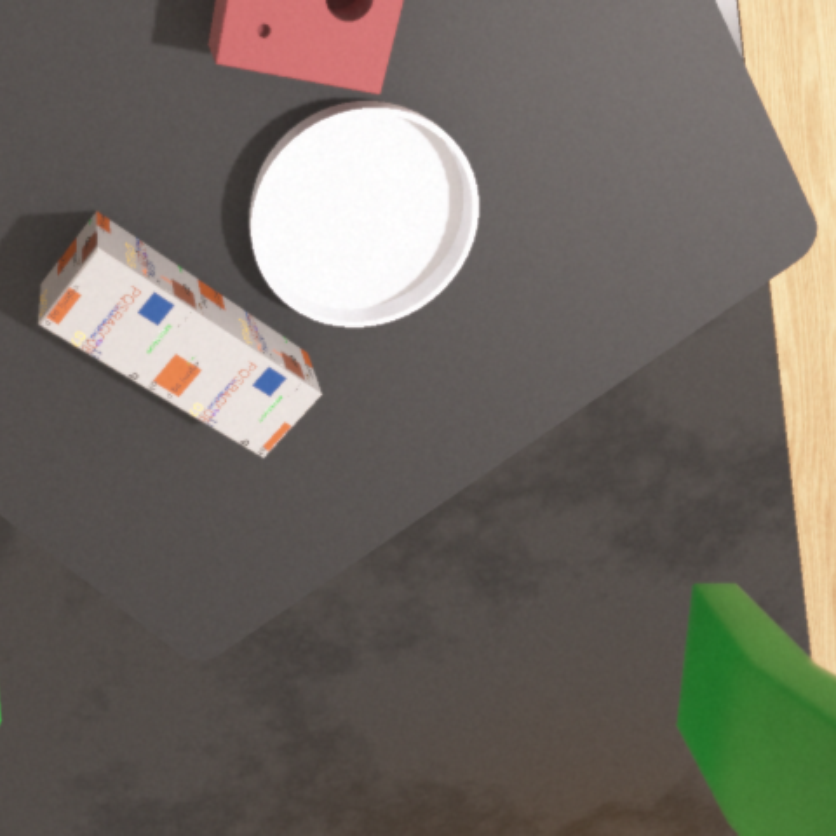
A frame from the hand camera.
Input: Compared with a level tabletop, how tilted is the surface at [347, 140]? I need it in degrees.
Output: 0°
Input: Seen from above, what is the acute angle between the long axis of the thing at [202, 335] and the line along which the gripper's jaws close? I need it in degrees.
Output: 41°
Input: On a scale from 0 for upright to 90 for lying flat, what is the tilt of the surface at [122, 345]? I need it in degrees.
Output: 90°
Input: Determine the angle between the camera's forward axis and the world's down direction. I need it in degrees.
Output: 36°
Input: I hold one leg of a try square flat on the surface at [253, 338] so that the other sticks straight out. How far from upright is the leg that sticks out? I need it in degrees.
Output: 89°
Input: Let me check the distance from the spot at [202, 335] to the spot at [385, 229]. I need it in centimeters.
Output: 9 centimetres
